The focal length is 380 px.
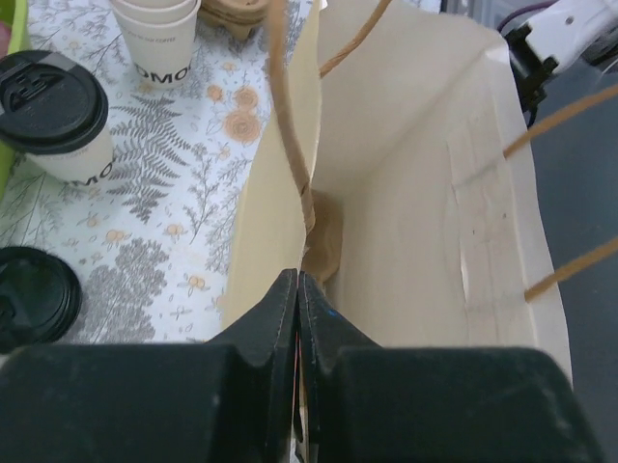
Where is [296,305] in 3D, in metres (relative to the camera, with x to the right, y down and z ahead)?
(-0.001, 0.020, 0.110)

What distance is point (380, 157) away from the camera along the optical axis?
35.3cm

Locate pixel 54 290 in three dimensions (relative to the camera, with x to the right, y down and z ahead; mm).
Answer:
(-221, 50, 336)

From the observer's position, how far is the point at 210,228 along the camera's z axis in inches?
16.45

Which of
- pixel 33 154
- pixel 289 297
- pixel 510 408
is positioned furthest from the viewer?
pixel 33 154

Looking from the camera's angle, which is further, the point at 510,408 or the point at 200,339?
the point at 200,339

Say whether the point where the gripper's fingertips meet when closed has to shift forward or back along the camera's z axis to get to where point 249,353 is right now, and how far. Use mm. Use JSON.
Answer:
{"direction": "back", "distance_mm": 77}

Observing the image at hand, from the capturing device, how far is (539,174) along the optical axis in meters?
0.56

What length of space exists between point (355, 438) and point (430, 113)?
302mm

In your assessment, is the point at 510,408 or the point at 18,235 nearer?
the point at 510,408

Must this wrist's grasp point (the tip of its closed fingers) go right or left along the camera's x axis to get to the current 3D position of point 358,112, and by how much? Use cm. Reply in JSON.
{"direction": "right", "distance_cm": 4.8}

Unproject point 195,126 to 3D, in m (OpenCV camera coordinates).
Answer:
(-0.126, -0.128, 0.448)

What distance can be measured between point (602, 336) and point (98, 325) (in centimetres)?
62.0

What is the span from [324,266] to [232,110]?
224mm

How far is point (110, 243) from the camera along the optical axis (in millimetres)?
388

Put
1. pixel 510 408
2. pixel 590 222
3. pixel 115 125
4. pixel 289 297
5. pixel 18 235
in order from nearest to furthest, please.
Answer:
pixel 510 408 → pixel 289 297 → pixel 18 235 → pixel 115 125 → pixel 590 222

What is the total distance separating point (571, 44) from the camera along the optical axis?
15.23 inches

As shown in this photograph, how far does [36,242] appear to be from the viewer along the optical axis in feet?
1.22

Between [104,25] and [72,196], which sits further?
[104,25]

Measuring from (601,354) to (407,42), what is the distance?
19.63 inches

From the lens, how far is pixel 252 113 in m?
0.47

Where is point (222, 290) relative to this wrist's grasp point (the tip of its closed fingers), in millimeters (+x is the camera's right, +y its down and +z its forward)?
(-82, 41, 252)

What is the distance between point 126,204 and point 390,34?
30.8 centimetres

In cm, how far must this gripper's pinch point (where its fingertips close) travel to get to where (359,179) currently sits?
25.7

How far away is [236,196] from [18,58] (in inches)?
8.85

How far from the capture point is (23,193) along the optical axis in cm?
38.1

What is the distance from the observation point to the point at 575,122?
0.62 metres
